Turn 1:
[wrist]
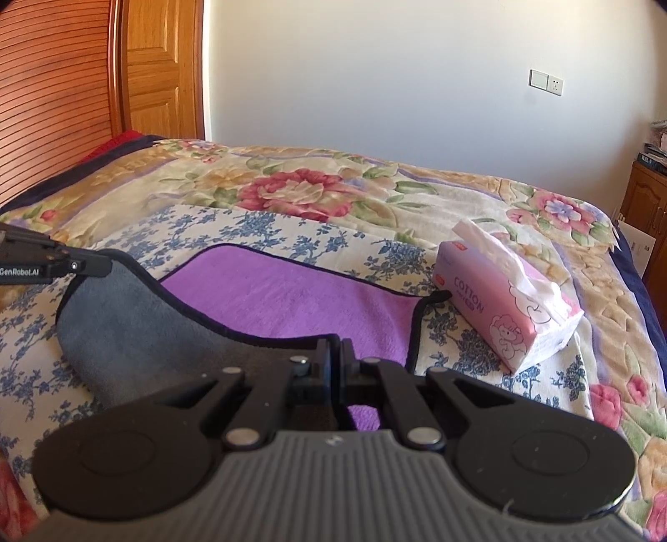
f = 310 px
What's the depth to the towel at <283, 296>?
30.9 centimeters

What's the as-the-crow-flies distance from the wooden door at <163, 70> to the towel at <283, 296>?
172.9 centimeters

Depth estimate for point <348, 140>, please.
150.2 centimeters

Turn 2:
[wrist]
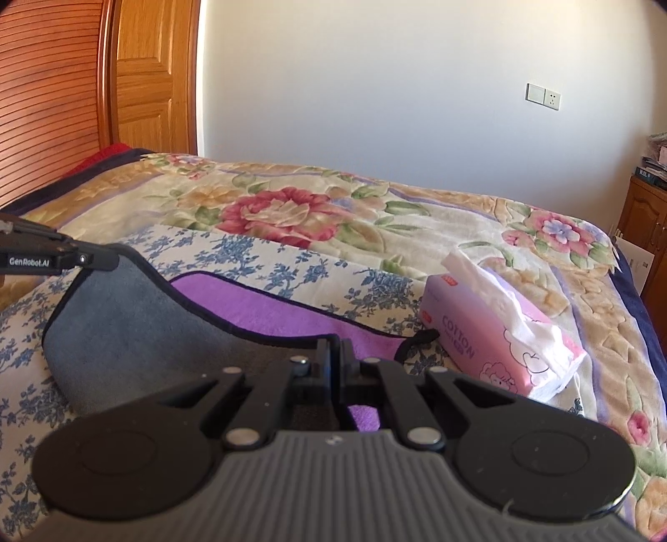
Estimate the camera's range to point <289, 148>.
157.9 centimeters

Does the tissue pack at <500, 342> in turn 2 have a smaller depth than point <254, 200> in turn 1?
yes

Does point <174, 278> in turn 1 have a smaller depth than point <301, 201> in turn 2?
yes

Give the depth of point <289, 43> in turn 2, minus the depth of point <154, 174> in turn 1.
59.5 centimeters

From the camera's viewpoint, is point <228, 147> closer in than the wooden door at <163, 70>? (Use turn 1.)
yes

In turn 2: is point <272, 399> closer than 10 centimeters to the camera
yes

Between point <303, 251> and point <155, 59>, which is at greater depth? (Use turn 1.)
point <155, 59>

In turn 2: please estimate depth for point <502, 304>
21.1 centimeters

